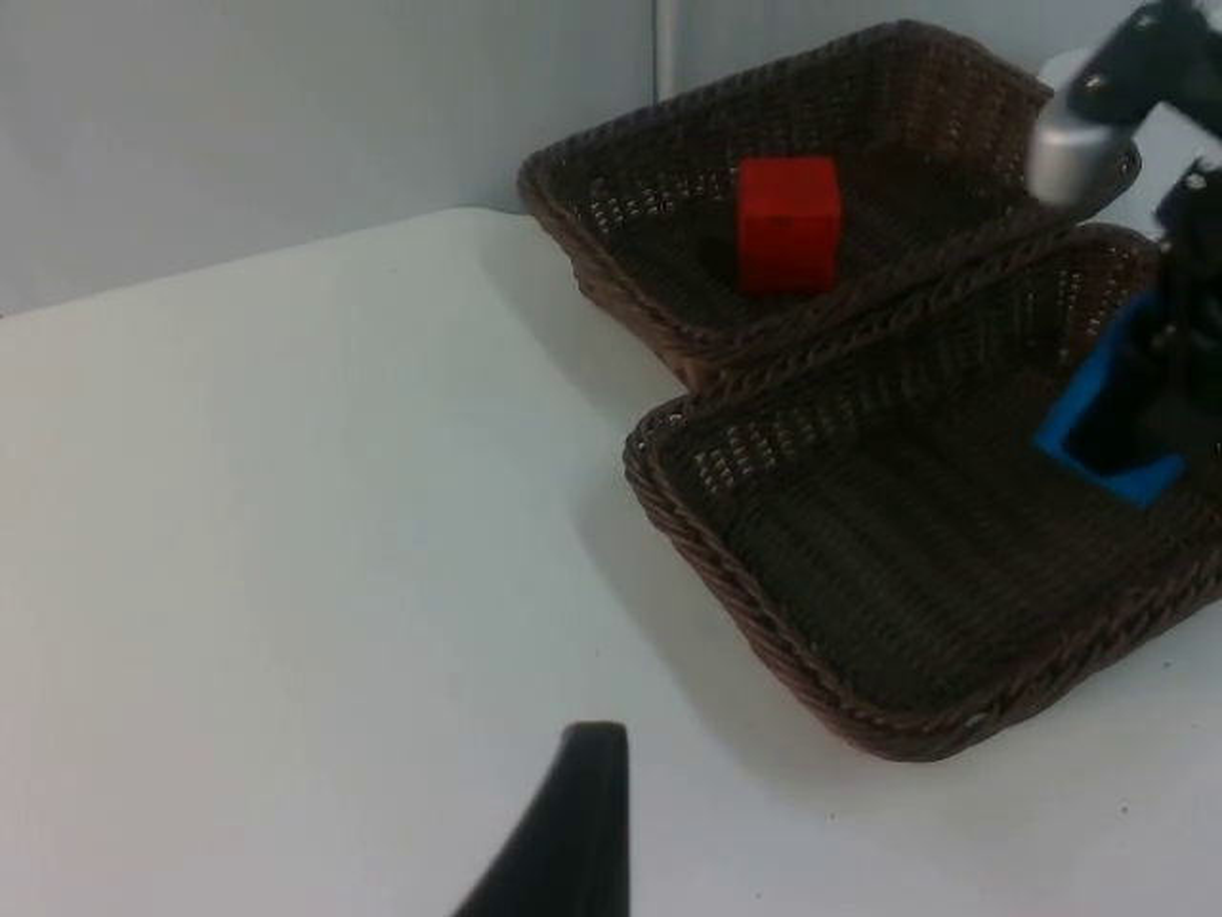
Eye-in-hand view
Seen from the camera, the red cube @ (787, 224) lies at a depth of 58.9 centimetres.
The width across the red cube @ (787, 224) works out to 5.1 centimetres.
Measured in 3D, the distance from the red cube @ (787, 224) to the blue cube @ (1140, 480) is 22.2 centimetres.
